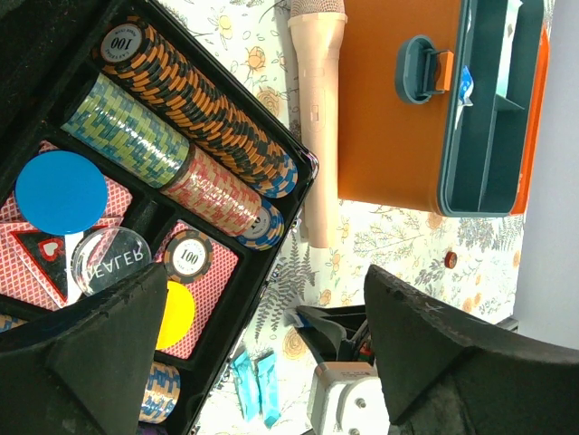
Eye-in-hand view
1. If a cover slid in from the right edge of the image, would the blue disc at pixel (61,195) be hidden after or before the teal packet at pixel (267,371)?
after
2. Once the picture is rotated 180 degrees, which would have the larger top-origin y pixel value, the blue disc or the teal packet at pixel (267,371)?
the blue disc
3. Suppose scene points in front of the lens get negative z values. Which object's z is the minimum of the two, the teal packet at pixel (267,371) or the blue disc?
the teal packet
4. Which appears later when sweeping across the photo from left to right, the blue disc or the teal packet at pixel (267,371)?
the teal packet
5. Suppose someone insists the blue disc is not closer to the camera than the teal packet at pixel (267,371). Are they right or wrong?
wrong
